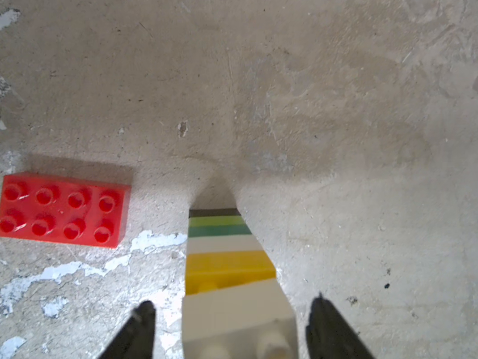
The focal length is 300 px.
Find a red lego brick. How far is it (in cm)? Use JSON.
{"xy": [64, 208], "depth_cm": 16.7}
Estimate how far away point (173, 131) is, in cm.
19.4
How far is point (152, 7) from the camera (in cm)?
19.1
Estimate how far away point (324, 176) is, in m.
0.208
